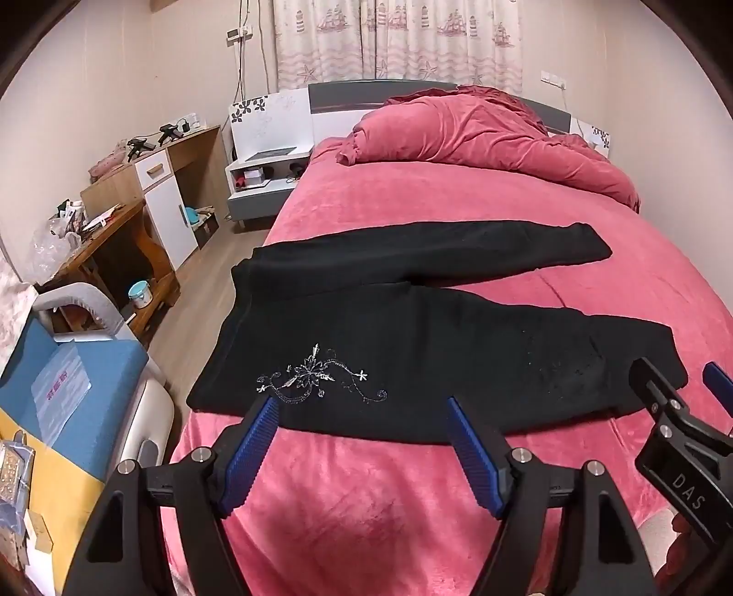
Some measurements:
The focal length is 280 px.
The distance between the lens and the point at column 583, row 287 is 42.6 cm.
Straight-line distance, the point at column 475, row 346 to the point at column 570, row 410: 15.0 cm.
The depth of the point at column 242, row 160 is 150.8 cm.
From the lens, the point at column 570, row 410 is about 25.3 cm away.
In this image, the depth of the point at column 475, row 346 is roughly 33.7 cm.
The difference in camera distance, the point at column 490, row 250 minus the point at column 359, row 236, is -7.6 cm.
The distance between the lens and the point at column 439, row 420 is 28.0 cm.
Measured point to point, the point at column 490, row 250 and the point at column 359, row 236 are 24.5 cm apart.
